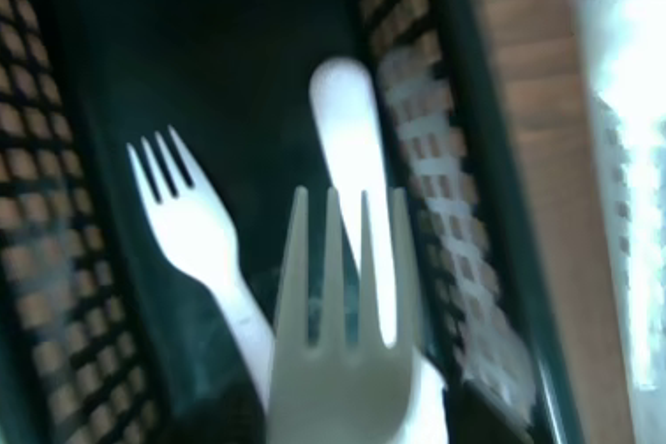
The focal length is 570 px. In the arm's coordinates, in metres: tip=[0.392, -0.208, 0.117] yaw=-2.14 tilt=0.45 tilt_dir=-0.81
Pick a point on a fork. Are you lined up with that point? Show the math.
Fork: pixel (185, 214)
Where the gripper would land: (301, 292)
Gap right in the image ≈ -0.041 m
Gap up in the image ≈ 0.029 m
Image right, in the arm's axes = (cos(yaw), sin(yaw)) = (cos(-2.14), sin(-2.14)) = (-0.539, -0.842)
Image up, in the arm's axes = (-sin(yaw), cos(yaw)) = (0.842, -0.539)
Move = gap right × image right + gap up × image up = -0.041 × (-0.539, -0.842) + 0.029 × (0.842, -0.539) = (0.047, 0.019) m
Goal = tip + move = (0.392, -0.208) + (0.047, 0.019) = (0.439, -0.189) m
Distance to move = √(0.047² + 0.019²) = 0.051 m
Lined up (within 0.02 m)? 0.051 ≥ 0.02, so no
